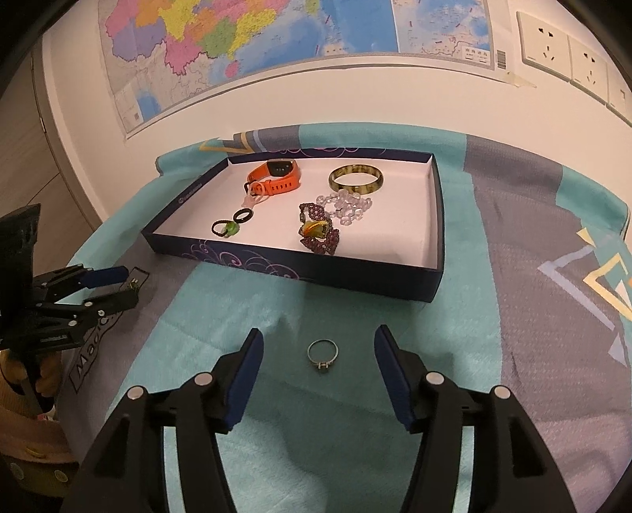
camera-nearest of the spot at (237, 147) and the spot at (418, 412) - the spot at (418, 412)
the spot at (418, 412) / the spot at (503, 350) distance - 9.7 cm
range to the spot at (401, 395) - 7.3 cm
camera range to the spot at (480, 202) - 20.6 cm
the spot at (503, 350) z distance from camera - 11.1 cm
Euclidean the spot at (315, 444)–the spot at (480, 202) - 25.9 cm
